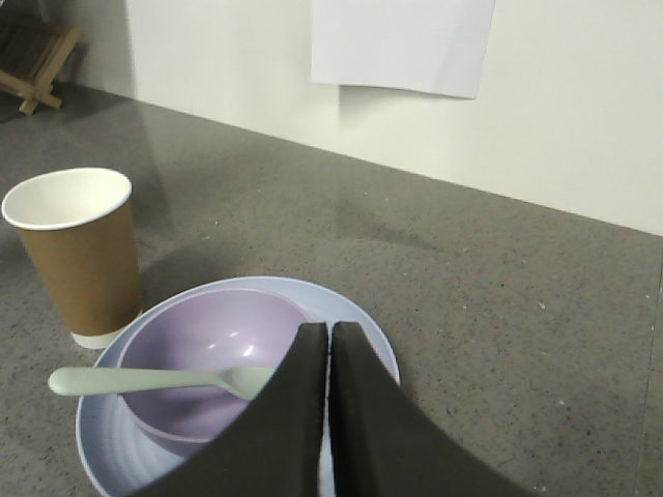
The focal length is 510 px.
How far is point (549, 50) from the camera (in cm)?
55.8
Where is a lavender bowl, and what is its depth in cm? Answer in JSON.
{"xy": [214, 330], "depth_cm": 41.7}
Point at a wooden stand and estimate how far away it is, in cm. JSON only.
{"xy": [35, 49], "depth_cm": 92.3}
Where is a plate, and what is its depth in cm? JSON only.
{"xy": [120, 460], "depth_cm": 34.0}
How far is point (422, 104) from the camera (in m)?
0.67
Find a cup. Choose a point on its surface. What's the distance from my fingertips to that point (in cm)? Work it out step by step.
Where the fingertips would meet: at (329, 359), depth: about 12.0 cm
Cup: at (63, 238), depth: about 36.1 cm
Ahead = object depth - fingertip depth = 36.1 - 12.0 = 24.1 cm
Right of the fingertips: about -18.5 cm
Down from the fingertips: about -2.5 cm
Distance = sqrt(ahead^2 + right^2 + down^2) = sqrt(24.1^2 + (-18.5)^2 + (-2.5)^2) = 30.5 cm
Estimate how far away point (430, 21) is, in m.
0.59
